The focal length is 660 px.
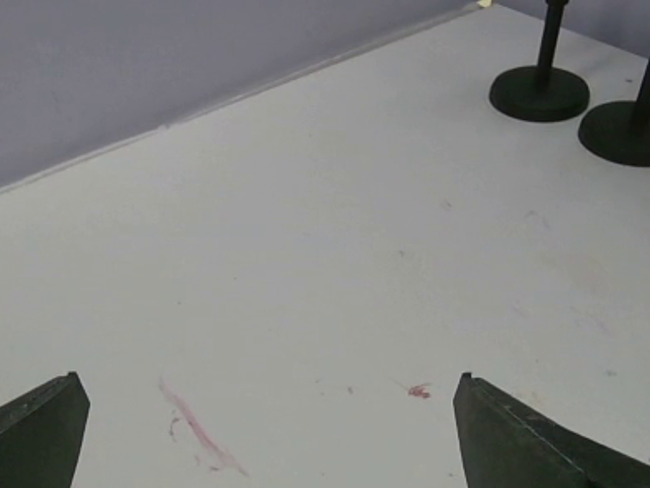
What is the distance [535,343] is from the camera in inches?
19.63

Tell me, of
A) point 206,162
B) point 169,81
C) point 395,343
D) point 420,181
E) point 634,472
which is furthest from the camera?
point 169,81

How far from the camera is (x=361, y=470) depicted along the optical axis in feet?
1.38

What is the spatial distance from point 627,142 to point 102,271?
52.9 cm

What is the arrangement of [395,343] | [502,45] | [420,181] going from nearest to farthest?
[395,343] < [420,181] < [502,45]

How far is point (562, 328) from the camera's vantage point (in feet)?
1.67

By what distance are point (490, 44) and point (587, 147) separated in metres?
0.27

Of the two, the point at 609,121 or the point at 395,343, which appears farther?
the point at 609,121

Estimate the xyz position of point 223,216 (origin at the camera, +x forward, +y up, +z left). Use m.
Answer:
(0.643, 0.026, 0.100)

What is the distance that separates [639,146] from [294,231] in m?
0.36

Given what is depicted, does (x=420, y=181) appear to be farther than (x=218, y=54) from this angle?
No

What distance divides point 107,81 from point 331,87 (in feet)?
0.88

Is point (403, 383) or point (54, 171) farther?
point (54, 171)

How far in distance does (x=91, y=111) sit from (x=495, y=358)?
0.52 metres

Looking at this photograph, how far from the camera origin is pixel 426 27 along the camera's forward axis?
0.96m

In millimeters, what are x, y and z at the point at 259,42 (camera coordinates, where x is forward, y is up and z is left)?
(830, 246, 81)

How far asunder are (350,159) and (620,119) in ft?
0.94

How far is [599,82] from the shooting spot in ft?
2.65

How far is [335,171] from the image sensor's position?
693mm

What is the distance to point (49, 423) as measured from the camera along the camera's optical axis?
4.89 inches

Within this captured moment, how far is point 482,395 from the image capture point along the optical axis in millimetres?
130

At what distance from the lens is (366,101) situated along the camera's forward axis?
802 millimetres

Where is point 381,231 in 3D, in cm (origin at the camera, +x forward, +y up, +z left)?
(61.2, 1.1, -5.2)
